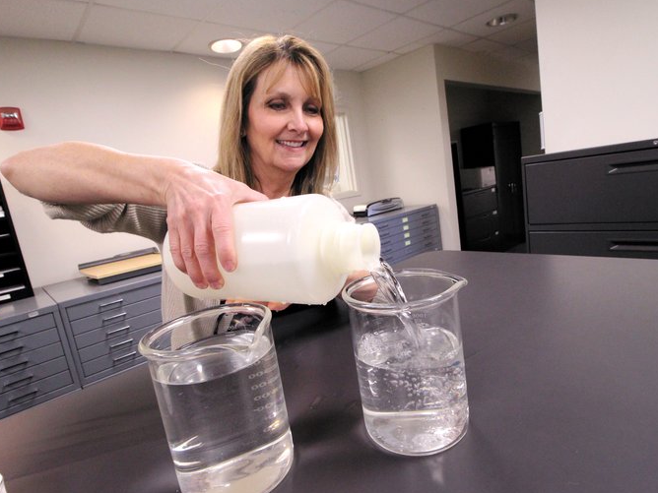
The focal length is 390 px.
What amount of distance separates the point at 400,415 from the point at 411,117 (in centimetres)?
432

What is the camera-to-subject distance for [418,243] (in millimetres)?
4133

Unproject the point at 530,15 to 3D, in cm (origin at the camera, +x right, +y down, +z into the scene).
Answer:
(180, -206, 351)

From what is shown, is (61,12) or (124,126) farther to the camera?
(124,126)

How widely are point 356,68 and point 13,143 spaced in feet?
10.7

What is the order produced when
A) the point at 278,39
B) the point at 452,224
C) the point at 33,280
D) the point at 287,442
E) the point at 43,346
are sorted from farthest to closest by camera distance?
the point at 452,224
the point at 33,280
the point at 43,346
the point at 278,39
the point at 287,442

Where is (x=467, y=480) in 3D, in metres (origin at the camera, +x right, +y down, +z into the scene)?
(0.13, 0.22, 0.36)

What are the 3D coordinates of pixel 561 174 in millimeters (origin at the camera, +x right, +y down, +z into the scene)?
(992, -304, 1654)

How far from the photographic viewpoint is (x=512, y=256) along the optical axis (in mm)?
1109

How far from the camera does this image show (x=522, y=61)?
519cm

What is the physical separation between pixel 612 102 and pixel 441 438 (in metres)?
2.23

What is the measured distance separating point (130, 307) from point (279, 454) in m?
2.35

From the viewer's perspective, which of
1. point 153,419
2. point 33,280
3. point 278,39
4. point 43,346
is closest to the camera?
point 153,419

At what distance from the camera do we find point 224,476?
1.27 feet

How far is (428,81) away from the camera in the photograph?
161 inches

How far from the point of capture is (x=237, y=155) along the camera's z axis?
119 cm

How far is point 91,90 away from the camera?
2933mm

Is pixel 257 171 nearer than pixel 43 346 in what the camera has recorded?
Yes

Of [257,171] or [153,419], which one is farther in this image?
[257,171]

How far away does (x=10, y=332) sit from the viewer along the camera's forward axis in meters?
2.09

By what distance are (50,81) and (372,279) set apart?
321 cm

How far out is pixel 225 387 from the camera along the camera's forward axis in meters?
0.39

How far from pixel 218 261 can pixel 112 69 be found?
10.6ft
